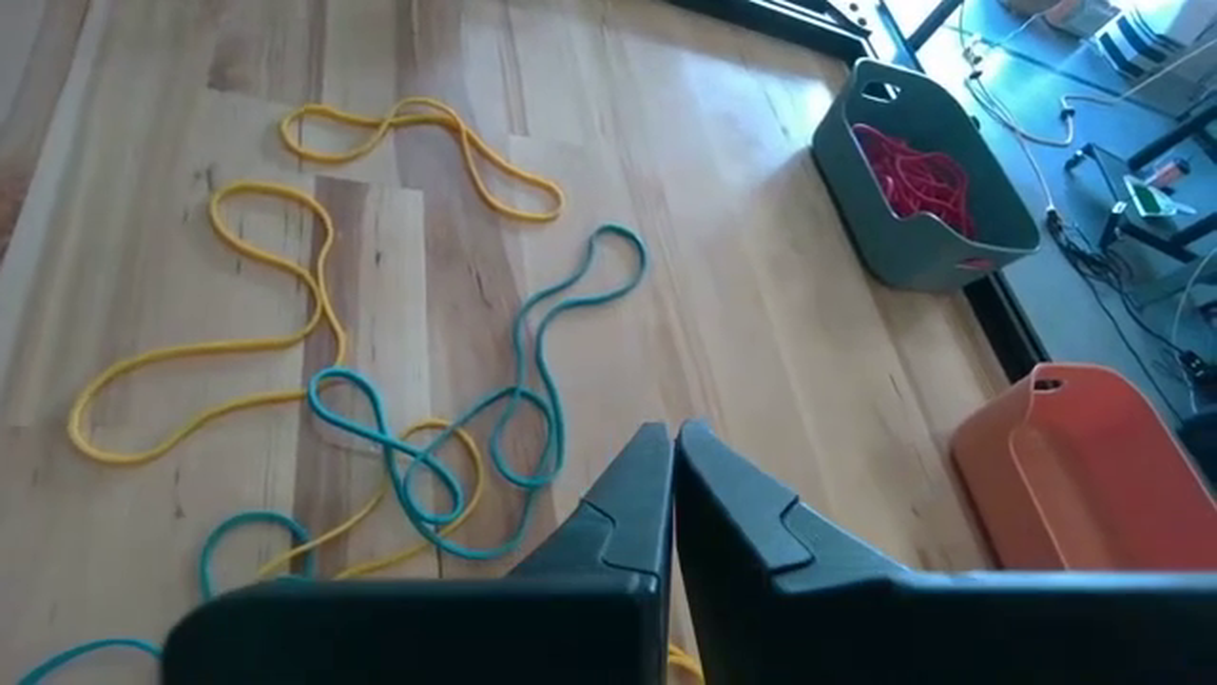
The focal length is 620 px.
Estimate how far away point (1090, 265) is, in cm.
258.4
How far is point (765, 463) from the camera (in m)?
0.28
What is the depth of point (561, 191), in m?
0.31
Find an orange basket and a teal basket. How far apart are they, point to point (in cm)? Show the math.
Orange basket: at (1092, 501), depth ≈ 34.7 cm
Teal basket: at (919, 255), depth ≈ 36.0 cm
Gap across the image ≈ 16.9 cm
Depth gap = 36.0 - 34.7 = 1.3 cm
Distance = √(gap across the image² + depth gap²) = √(16.9² + 1.3²) = 16.9 cm
